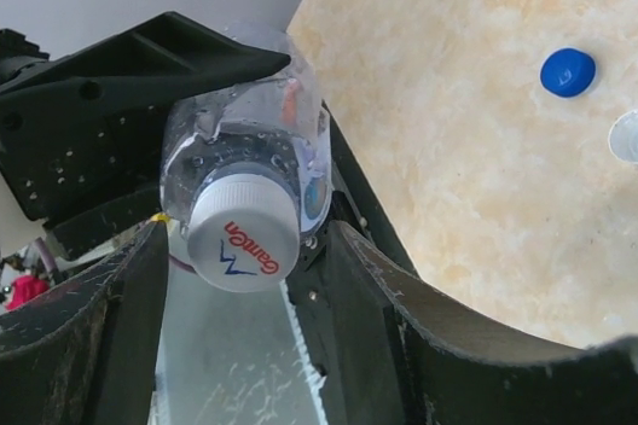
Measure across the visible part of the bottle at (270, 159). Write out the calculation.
Physical span ~ 5.7 cm
Edges: (163, 159), (330, 159)
Apparent span = 330 - 163 = 167 px
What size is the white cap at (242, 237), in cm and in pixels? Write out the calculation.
Physical span ~ 3.4 cm
Edges: (242, 174), (242, 291)
Apparent span = 291 - 174 = 117 px
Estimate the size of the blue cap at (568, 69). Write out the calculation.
Physical span ~ 3.0 cm
Edges: (556, 95), (579, 50)
Apparent span = sqrt((579 - 556)**2 + (95 - 50)**2) = 51 px
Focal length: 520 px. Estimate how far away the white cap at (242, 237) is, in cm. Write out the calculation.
Depth = focal length * physical span / apparent span = 520 * 3.4 / 117 = 15.1 cm
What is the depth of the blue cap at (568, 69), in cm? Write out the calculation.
Depth = focal length * physical span / apparent span = 520 * 3.0 / 51 = 30.6 cm
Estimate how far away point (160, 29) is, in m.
0.246
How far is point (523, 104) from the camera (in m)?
0.365
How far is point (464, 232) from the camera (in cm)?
38.4
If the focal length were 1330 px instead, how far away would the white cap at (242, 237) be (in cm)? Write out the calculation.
Depth = focal length * physical span / apparent span = 1330 * 3.4 / 117 = 38.6 cm
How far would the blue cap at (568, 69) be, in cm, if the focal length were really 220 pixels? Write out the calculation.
Depth = focal length * physical span / apparent span = 220 * 3.0 / 51 = 12.9 cm
